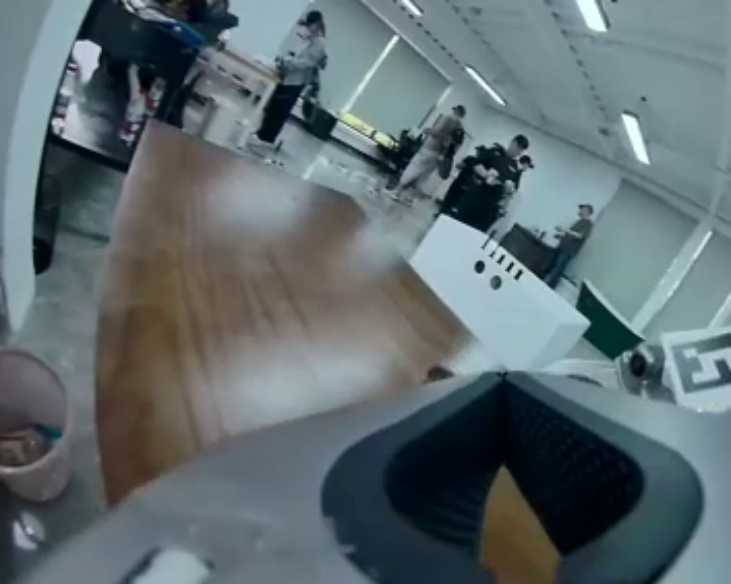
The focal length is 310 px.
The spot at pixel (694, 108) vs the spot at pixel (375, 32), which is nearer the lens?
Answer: spot at pixel (694, 108)
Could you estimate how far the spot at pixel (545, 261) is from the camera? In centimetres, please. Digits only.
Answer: 407
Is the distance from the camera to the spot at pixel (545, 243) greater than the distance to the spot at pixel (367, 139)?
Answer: no
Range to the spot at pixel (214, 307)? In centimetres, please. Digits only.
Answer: 39
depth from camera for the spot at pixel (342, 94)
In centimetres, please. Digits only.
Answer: 455
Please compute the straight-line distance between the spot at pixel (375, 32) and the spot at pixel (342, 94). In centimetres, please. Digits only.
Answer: 112
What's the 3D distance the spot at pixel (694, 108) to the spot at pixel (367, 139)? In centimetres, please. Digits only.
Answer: 453
